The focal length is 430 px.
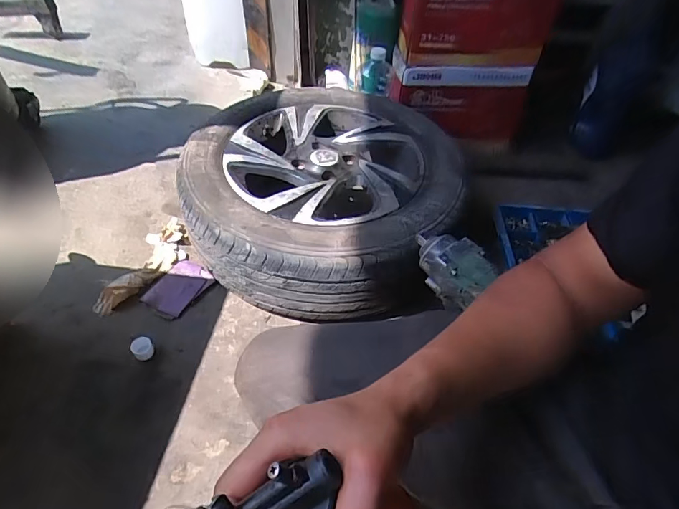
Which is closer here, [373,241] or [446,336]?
[446,336]

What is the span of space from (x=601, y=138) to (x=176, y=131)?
4.285ft

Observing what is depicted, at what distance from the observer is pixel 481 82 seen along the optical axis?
122.4 centimetres

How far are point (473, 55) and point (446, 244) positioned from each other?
0.786 metres

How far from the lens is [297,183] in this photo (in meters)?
0.911

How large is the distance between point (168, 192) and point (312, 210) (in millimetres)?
522

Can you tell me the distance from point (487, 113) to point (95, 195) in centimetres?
113.2

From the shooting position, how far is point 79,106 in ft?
4.665

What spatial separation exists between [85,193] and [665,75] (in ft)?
5.585

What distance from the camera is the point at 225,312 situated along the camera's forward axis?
885 mm

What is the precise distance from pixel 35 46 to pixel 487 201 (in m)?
1.937

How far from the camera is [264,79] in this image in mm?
1458

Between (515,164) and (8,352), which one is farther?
(515,164)

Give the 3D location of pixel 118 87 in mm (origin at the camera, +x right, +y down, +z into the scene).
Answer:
(-796, -599, 1500)

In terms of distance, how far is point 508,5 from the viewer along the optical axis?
3.633 ft

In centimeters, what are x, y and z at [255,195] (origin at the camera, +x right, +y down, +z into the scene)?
(-17.2, -12.0, 85.9)

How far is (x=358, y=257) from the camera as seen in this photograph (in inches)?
29.45

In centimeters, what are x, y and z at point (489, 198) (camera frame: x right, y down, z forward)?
(39.0, -14.5, 113.0)

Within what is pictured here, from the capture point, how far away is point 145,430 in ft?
2.388

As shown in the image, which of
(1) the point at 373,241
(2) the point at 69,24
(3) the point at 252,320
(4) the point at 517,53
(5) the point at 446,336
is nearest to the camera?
(5) the point at 446,336

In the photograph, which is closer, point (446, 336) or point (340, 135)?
point (446, 336)

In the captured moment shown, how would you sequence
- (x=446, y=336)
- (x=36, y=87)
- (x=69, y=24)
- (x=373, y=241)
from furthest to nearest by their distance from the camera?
(x=69, y=24) > (x=36, y=87) > (x=373, y=241) > (x=446, y=336)

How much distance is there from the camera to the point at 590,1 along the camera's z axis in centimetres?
127.3
